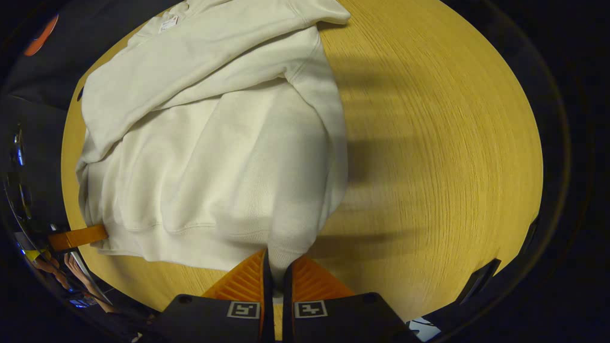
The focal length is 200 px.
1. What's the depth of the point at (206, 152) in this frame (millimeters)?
141 mm
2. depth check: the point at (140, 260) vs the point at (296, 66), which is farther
the point at (140, 260)
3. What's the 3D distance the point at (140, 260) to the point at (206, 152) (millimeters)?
232 mm
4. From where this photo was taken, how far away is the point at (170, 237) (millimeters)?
145 mm
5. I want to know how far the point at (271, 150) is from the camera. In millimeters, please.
132 mm
